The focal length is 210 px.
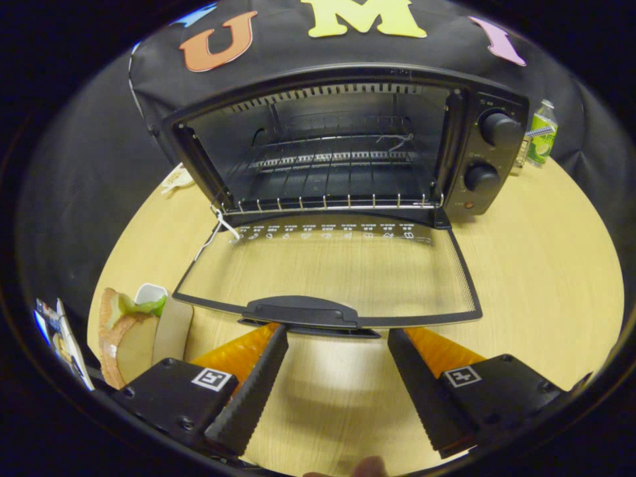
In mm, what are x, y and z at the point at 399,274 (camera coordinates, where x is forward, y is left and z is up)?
(205, -83, -43)

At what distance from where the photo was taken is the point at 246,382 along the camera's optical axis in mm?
72

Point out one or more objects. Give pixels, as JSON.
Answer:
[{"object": "food", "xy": [126, 324]}, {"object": "toaster oven", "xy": [345, 142]}, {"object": "door handle", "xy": [300, 311]}]

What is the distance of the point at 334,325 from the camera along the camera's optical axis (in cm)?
13.8

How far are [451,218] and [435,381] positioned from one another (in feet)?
0.80

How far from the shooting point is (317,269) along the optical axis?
0.753 feet

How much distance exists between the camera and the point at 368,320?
0.14 m

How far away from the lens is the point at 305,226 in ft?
0.89

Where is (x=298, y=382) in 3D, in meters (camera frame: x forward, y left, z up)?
(0.154, 0.023, -0.153)

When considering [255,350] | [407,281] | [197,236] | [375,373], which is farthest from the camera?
[197,236]

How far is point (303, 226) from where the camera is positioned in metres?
0.27

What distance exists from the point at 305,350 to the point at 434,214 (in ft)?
0.71

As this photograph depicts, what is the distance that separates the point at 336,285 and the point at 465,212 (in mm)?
180

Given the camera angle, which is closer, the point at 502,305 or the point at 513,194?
the point at 502,305

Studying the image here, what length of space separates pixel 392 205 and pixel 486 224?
0.15m

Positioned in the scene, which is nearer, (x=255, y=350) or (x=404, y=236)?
(x=255, y=350)

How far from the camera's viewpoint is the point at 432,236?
220 millimetres

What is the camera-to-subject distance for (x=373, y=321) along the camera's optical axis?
136 mm
